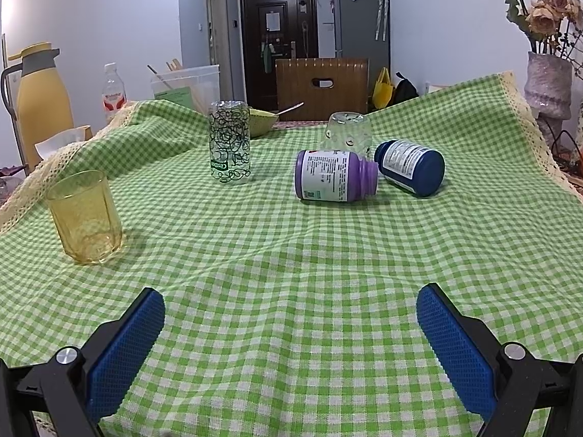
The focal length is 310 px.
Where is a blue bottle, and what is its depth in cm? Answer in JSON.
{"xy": [416, 167], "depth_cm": 37.4}
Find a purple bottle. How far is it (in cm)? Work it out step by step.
Pixel: (339, 176)
Edges: (294, 176), (377, 176)
Span in pixels = 377 - 294 = 83 px
Real span: about 10.0 cm
Depth = focal length * real span / span in pixels = 310 * 10.0 / 83 = 37.3 cm
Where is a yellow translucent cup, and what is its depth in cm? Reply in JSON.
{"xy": [80, 201], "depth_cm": 26.1}
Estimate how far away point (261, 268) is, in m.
0.278
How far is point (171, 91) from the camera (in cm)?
69.3
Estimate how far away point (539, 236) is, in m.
0.277
